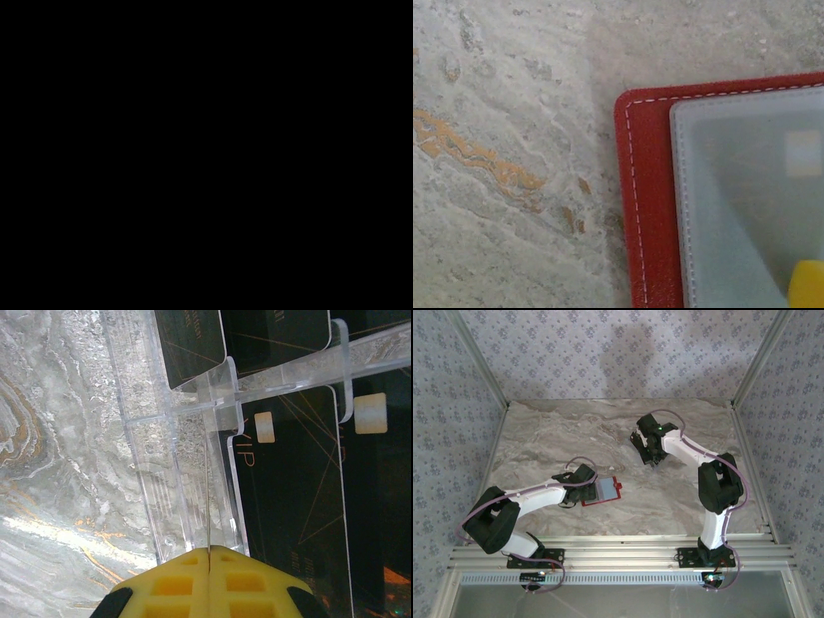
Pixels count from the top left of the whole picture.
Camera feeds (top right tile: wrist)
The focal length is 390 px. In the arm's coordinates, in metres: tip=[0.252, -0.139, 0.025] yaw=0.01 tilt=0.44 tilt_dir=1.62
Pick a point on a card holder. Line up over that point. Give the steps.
Card holder: at (648, 225)
Going straight down, the gripper lands at: (594, 266)
Gap right in the image ≈ 0.014 m
Gap up in the image ≈ 0.012 m
Image right, in the arm's axes = (cos(yaw), sin(yaw)) = (cos(0.01), sin(0.01)) = (1.000, 0.010)
Image up, in the arm's axes = (-sin(yaw), cos(yaw)) = (-0.010, 1.000)
Move = gap right × image right + gap up × image up = 0.014 × (1.000, 0.010) + 0.012 × (-0.010, 1.000) = (0.014, 0.012) m
Goal = tip + move = (0.252, -0.139) + (0.014, 0.012) = (0.266, -0.127) m
Length of the move = √(0.014² + 0.012²) = 0.018 m
Lined up already (within 0.02 m)? 0.018 < 0.02, so yes
